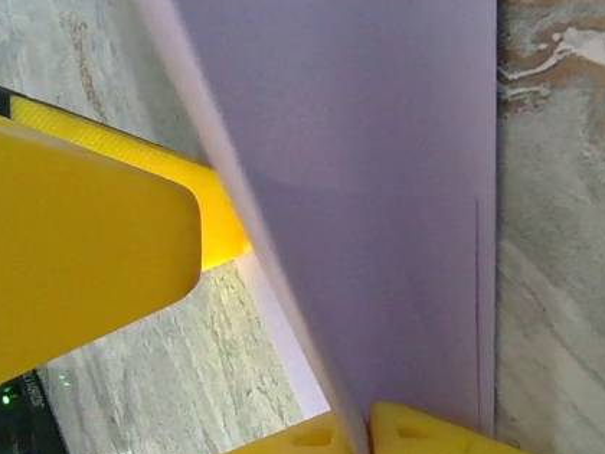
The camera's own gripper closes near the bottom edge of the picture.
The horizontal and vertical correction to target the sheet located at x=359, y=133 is 1 mm to the left and 47 mm up.
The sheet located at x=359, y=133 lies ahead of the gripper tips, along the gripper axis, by 15 mm.
